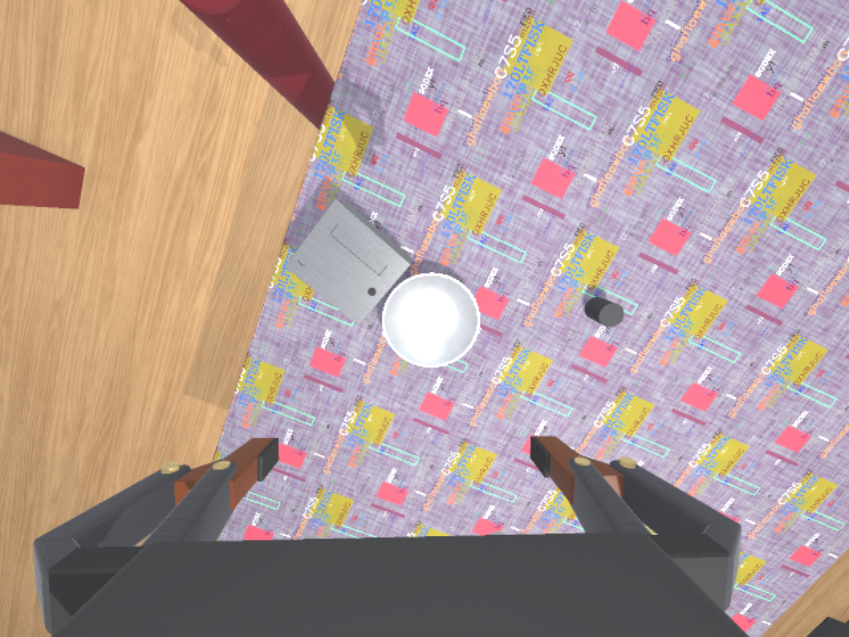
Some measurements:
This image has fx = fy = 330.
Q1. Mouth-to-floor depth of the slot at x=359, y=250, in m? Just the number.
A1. 0.004

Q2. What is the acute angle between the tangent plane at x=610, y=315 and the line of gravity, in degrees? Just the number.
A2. 90

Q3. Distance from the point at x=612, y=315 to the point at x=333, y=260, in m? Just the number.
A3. 0.329

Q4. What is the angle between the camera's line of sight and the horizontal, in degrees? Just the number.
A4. 75

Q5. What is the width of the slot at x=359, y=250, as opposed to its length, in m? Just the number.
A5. 0.014

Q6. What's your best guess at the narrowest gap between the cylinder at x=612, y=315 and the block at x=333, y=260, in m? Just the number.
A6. 0.231

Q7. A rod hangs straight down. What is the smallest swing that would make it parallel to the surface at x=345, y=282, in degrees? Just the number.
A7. 90

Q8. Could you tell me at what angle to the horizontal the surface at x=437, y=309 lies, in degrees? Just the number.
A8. 0

